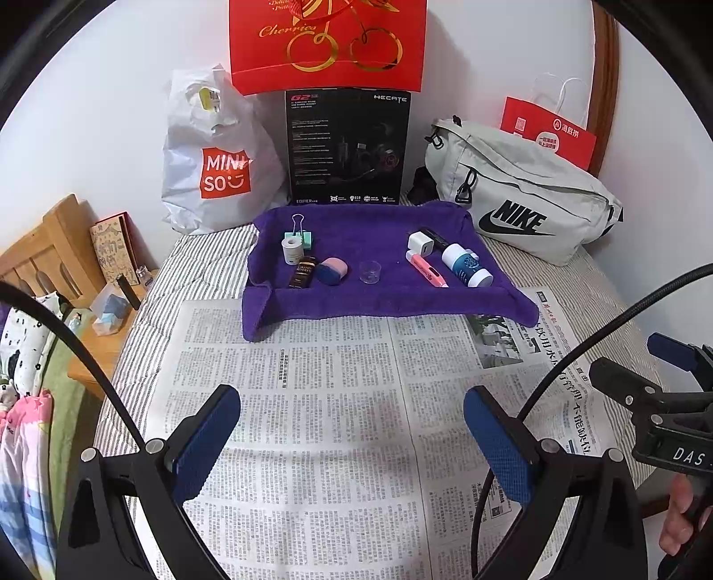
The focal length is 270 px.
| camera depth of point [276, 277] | 359 millimeters |
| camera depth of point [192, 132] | 288 millimeters |
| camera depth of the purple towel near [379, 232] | 437 millimeters |
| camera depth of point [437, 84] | 397 millimeters |
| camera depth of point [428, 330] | 312 millimeters |
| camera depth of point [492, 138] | 355 millimeters |
